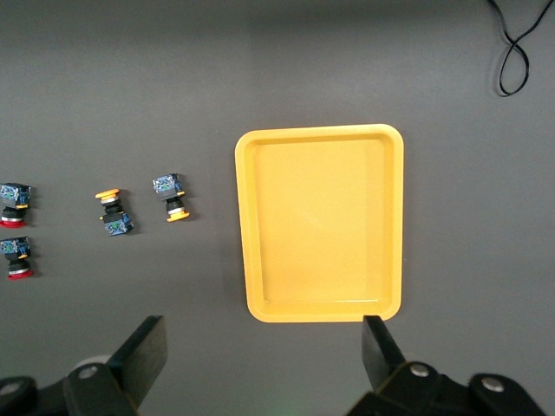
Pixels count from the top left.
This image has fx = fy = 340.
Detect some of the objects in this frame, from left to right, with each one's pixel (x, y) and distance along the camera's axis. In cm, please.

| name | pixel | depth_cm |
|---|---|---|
| small toy robot figure | [16, 197] | 58.5 |
| small toy robot figure | [16, 250] | 61.0 |
| small toy robot figure | [116, 221] | 58.6 |
| small toy robot figure | [168, 187] | 56.7 |
| yellow tray | [321, 208] | 57.3 |

